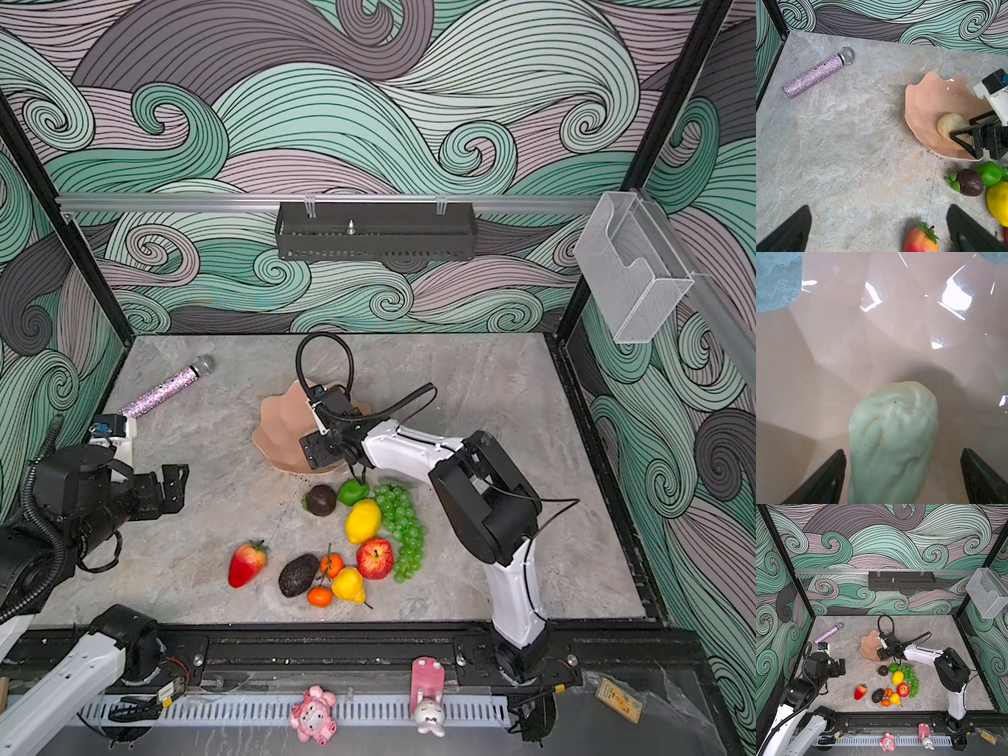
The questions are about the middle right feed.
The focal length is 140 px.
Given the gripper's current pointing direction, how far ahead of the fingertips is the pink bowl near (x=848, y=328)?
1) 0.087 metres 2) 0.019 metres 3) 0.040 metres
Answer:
1
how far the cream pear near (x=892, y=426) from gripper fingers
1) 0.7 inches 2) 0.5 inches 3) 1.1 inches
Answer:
3
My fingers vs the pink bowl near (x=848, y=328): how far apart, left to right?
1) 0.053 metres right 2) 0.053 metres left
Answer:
2
